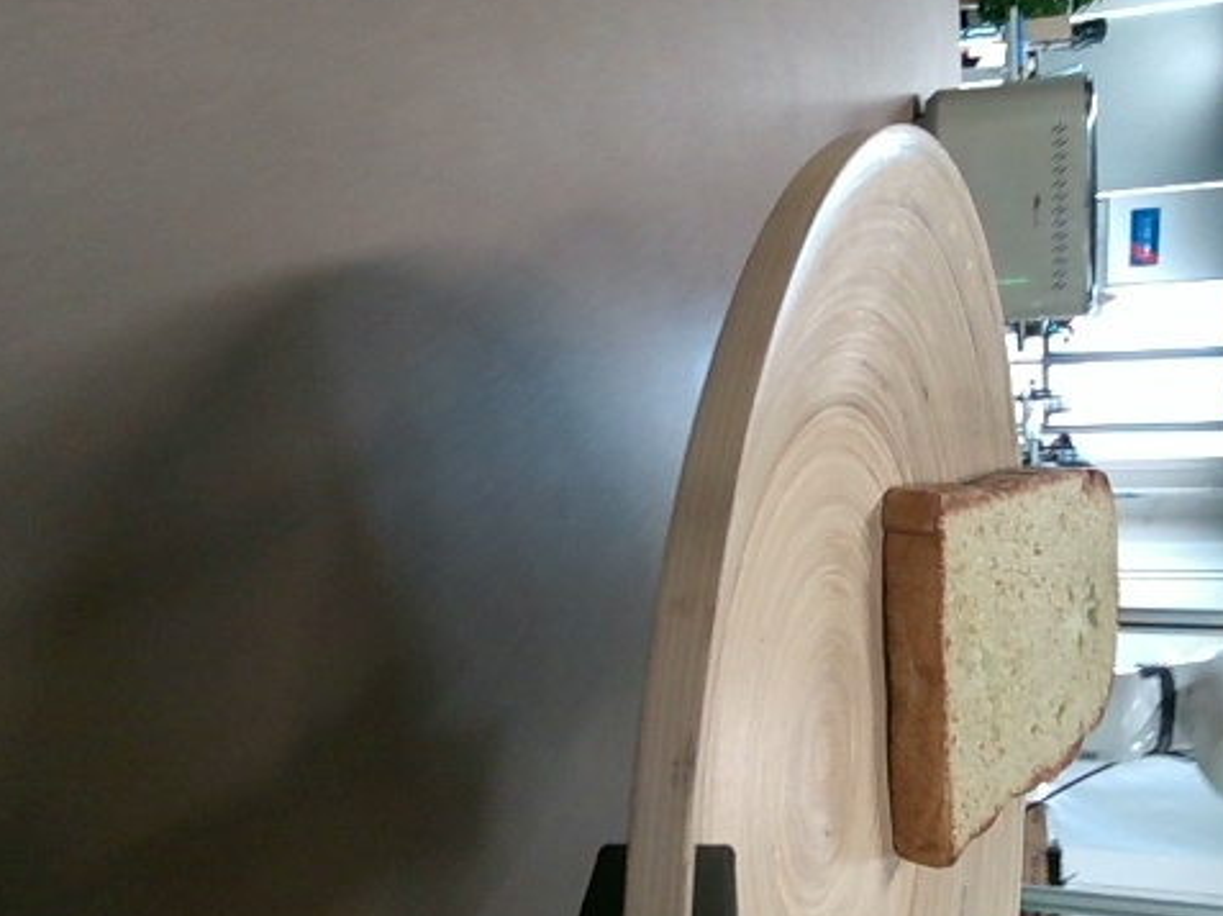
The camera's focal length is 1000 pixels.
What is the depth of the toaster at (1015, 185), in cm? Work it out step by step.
Actual span ≈ 23.8 cm
Opposite edges: (1005, 83), (1029, 321)
Span in pixels = √((1029 - 1005)² + (321 - 83)²) = 239 px
Distance = focal length · actual span / span in pixels = 1000 · 23.8 / 239 = 99.6 cm
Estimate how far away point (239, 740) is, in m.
0.165
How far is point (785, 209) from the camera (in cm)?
17.7
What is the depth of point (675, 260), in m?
0.364
